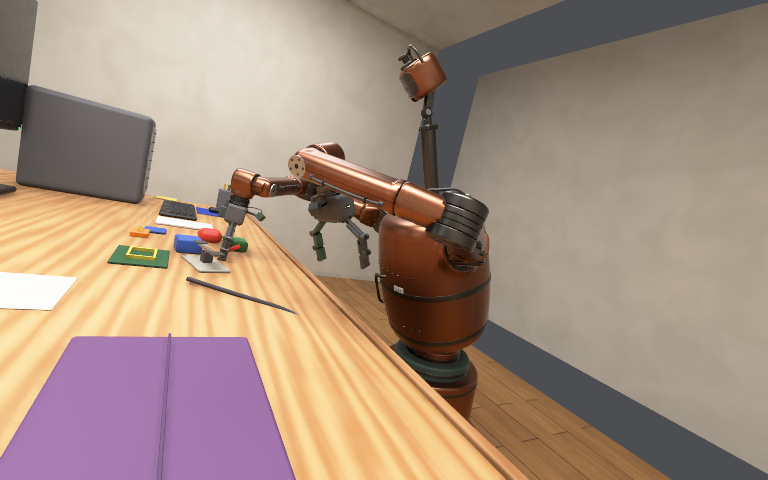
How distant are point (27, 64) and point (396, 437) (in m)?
2.062

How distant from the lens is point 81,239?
1.028 meters

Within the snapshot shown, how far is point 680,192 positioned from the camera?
2.736m

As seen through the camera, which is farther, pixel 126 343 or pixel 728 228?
pixel 728 228

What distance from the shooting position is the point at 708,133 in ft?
8.669

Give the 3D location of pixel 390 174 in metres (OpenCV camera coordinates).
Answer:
(0.081, -0.817, 4.446)

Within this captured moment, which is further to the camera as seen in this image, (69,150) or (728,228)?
(728,228)

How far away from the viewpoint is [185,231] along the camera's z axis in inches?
57.24

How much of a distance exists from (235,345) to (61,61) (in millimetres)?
3560

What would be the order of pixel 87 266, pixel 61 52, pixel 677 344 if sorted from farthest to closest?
pixel 61 52
pixel 677 344
pixel 87 266

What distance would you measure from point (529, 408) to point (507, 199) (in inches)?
98.16

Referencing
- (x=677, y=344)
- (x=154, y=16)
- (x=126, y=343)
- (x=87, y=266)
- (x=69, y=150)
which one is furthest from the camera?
(x=154, y=16)

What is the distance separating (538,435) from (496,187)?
2.951 m

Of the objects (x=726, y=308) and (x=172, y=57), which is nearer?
(x=726, y=308)

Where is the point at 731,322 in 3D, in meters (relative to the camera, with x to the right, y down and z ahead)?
(2.328, 0.553, 2.389)

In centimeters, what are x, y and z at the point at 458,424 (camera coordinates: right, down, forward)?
(11.4, 28.3, 54.6)

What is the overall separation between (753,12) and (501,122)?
2.217 meters

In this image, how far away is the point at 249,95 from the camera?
350.5 cm

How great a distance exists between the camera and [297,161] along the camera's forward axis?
74.6 centimetres

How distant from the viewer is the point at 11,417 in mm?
377

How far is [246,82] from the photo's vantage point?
346.9cm

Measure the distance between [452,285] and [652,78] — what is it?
3.179 m

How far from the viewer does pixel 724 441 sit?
7.659ft
